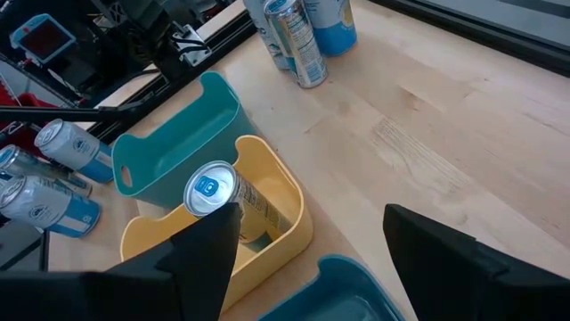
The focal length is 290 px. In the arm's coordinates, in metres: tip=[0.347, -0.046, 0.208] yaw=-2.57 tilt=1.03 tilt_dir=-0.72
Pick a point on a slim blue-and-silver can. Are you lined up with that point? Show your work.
Slim blue-and-silver can: at (301, 45)
Going straight down, the gripper lands at: (377, 285)
Offset right in the picture ≈ -0.045 m
Offset up in the picture ≈ 0.311 m
Picture right, in the arm's axes = (cos(yaw), sin(yaw)) = (cos(-2.57), sin(-2.57)) = (-0.841, -0.541)
Picture up, in the arm's axes = (-sin(yaw), cos(yaw)) = (0.541, -0.841)
Move = offset right × picture right + offset up × picture up = -0.045 × (-0.841, -0.541) + 0.311 × (0.541, -0.841) = (0.206, -0.237) m
Target = tip + move = (0.347, -0.046) + (0.206, -0.237) = (0.553, -0.283) m
Distance to move = √(0.206² + (-0.237)²) = 0.314 m
Lined up (within 0.02 m)? 0.314 ≥ 0.02, so no
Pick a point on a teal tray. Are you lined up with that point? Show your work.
Teal tray: at (157, 160)
Going straight down, the gripper lands at: (377, 285)
Offset right in the picture ≈ -0.336 m
Offset up in the picture ≈ 0.239 m
Picture right, in the arm's axes = (cos(yaw), sin(yaw)) = (cos(-2.57), sin(-2.57)) = (-0.841, -0.541)
Picture up, in the arm's axes = (-sin(yaw), cos(yaw)) = (0.541, -0.841)
Move = offset right × picture right + offset up × picture up = -0.336 × (-0.841, -0.541) + 0.239 × (0.541, -0.841) = (0.412, -0.019) m
Target = tip + move = (0.347, -0.046) + (0.412, -0.019) = (0.759, -0.065) m
Distance to move = √(0.412² + (-0.019)²) = 0.412 m
Lined up (within 0.02 m)? 0.412 ≥ 0.02, so no
